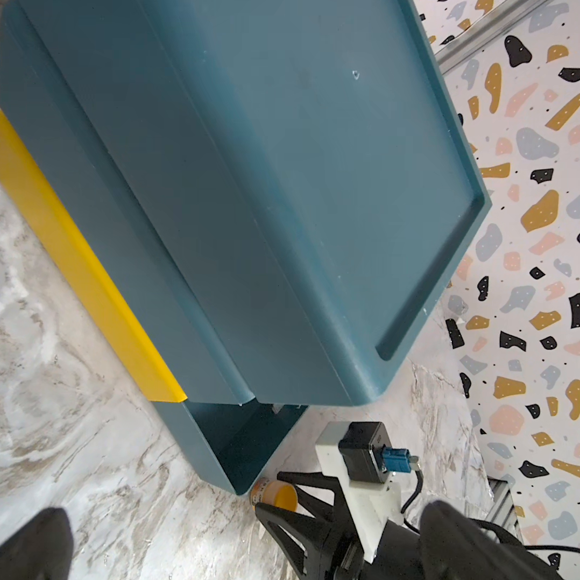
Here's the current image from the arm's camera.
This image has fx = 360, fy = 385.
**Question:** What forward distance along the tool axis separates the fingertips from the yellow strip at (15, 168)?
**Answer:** 18.1 centimetres

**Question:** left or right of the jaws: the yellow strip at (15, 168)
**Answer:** left

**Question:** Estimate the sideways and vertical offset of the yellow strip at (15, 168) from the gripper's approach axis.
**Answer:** left 14.4 centimetres and up 6.5 centimetres

